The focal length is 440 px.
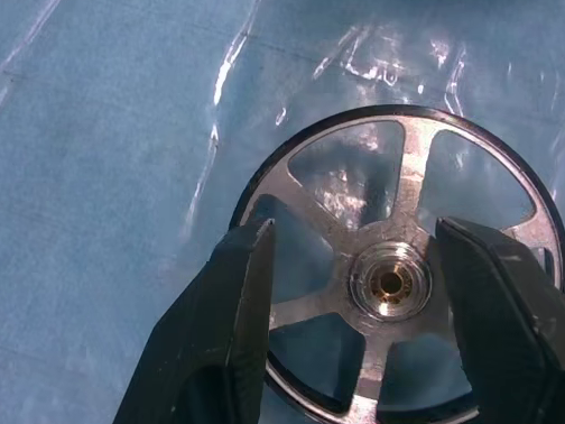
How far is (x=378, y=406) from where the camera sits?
0.349ft

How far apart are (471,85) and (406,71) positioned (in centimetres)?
2.2

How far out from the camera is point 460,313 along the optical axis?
0.084m

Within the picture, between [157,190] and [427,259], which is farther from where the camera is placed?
[157,190]

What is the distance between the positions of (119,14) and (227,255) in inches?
4.23

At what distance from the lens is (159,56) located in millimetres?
143

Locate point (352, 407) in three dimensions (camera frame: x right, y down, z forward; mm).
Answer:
(16, 44, 99)

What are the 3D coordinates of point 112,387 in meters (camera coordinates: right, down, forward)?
(-0.049, 0.051, 0.131)

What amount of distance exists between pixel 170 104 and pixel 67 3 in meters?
0.051

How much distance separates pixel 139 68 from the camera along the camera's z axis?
14.3cm

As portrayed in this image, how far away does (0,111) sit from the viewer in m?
0.142

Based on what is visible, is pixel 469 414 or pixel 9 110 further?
pixel 9 110

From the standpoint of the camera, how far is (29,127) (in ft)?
0.463

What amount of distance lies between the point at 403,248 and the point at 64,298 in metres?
0.100

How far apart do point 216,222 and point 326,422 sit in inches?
2.50

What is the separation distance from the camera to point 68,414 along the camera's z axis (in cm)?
13.0

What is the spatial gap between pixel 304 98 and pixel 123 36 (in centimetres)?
6.3

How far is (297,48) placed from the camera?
0.143m

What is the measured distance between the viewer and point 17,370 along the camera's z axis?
0.432 feet

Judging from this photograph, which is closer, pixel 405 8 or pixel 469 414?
pixel 469 414

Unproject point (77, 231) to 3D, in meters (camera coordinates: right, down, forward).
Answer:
(-0.062, 0.006, 0.136)
